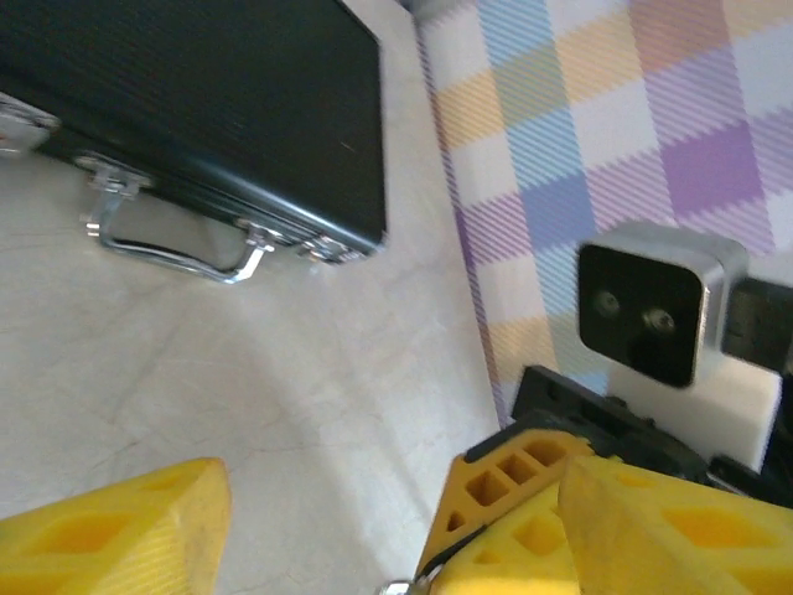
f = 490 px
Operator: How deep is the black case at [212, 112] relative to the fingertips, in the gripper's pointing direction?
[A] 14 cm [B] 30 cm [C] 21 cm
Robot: C
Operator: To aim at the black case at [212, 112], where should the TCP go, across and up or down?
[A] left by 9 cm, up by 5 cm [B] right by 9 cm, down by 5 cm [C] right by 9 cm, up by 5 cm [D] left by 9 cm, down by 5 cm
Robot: A
